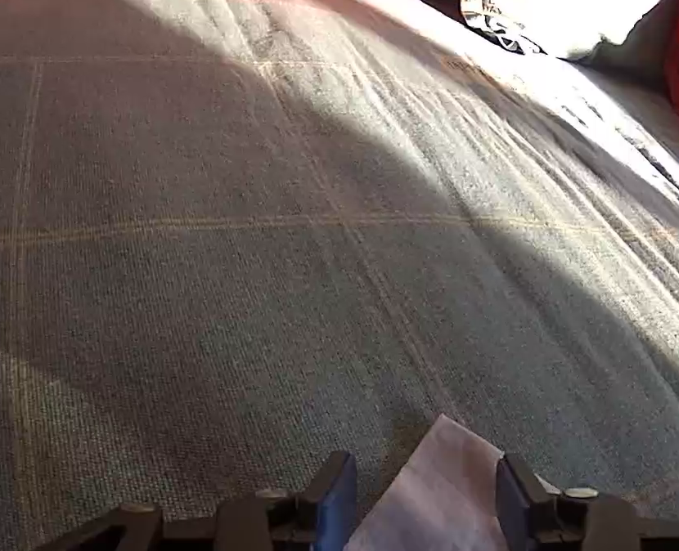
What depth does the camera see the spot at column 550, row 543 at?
about 8.7 cm

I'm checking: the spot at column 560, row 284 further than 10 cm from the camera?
yes

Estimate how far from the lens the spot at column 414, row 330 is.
about 23.6 cm

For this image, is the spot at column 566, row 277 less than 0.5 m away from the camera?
yes

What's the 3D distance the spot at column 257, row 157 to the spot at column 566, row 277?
about 16.9 cm

